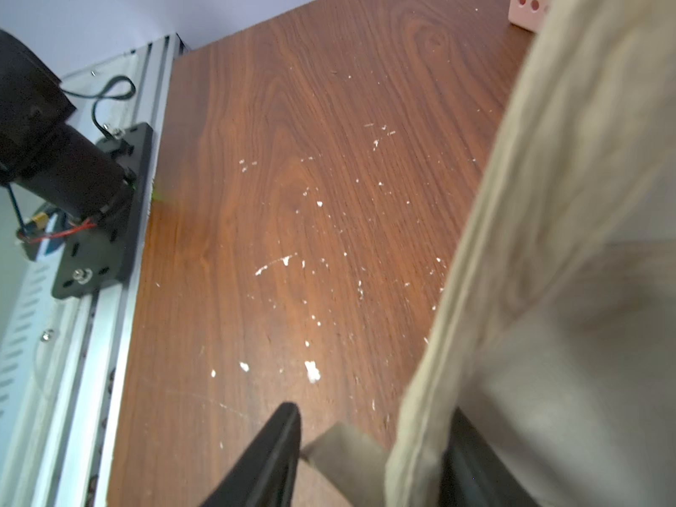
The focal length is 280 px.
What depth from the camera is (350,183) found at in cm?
24.9

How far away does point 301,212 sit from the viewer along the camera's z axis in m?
0.25

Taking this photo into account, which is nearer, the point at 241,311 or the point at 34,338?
the point at 241,311

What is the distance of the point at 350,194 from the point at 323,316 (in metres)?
0.10

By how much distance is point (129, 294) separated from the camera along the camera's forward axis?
0.26 meters

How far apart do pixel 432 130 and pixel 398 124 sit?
3.3cm

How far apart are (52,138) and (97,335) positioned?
16.0 centimetres

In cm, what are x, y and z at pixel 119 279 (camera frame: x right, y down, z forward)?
(-19.4, 2.2, 26.6)

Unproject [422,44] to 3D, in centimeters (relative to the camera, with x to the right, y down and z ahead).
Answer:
(9.5, -21.7, 31.1)

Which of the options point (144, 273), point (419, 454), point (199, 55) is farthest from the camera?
point (199, 55)

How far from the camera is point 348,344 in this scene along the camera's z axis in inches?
7.47

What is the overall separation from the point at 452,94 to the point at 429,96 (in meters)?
0.02

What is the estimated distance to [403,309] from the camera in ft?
0.63

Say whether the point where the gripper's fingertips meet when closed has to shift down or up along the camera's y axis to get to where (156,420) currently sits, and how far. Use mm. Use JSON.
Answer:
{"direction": "down", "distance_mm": 56}

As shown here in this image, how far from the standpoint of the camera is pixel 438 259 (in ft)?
0.65

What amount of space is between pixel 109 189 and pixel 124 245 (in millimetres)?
60

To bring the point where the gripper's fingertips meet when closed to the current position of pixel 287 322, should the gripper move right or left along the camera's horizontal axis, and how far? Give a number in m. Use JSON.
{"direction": "left", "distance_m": 0.042}

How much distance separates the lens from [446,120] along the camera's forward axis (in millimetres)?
254

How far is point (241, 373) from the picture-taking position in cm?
20.1

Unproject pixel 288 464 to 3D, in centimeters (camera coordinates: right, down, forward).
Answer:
(-1.3, 5.5, 8.0)

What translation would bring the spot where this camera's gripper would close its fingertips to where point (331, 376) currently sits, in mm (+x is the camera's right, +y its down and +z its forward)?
(-10, 23, 89)

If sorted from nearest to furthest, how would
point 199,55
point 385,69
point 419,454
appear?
point 419,454, point 385,69, point 199,55

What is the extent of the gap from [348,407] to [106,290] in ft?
0.80

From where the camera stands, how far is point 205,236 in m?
0.27

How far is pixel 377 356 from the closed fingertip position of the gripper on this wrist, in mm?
90

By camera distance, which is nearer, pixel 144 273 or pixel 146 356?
pixel 146 356
